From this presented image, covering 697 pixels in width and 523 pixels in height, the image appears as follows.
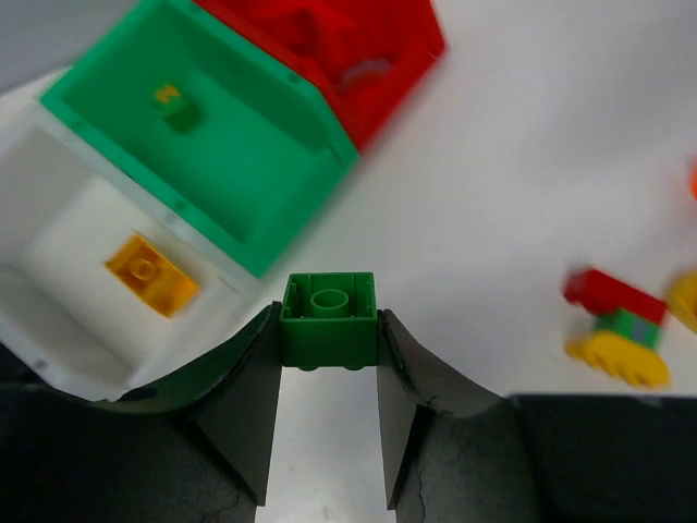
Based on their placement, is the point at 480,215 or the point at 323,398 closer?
the point at 323,398

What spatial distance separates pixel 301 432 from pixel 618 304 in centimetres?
24.9

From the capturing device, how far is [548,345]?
33.0 centimetres

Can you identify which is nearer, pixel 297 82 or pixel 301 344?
pixel 301 344

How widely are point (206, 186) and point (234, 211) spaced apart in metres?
0.032

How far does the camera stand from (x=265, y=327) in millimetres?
119

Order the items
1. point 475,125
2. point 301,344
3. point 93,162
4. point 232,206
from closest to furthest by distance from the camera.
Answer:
1. point 301,344
2. point 93,162
3. point 232,206
4. point 475,125

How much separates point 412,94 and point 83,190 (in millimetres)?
286

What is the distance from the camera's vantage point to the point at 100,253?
33.4cm

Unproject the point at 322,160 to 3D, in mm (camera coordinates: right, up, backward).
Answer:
(-17, 74, -305)

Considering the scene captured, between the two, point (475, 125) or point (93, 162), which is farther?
point (475, 125)

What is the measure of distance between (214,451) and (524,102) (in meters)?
0.388

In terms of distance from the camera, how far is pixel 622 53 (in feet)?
1.247

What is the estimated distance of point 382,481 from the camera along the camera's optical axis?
1.016 ft

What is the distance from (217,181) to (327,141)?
3.97 inches

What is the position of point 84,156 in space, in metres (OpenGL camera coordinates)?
(-0.167, 0.069, -0.269)

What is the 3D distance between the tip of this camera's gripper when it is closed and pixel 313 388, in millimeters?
189

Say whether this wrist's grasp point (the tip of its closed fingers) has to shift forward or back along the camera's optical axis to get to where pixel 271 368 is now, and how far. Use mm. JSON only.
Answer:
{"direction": "back", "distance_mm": 30}

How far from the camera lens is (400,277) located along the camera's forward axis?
33.8 centimetres

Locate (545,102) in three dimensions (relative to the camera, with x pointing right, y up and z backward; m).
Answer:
(0.173, 0.141, -0.369)

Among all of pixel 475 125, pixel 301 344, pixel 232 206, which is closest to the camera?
pixel 301 344

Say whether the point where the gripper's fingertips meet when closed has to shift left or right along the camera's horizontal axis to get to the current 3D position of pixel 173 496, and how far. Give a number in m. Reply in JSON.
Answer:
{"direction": "left", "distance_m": 0.019}

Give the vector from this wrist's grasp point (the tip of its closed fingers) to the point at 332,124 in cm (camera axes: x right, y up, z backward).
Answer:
(-0.4, 11.5, -14.9)

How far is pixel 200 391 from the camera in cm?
7.5

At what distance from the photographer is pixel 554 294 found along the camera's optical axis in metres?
0.337

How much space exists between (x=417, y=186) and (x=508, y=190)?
76mm

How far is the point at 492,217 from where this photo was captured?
0.349m
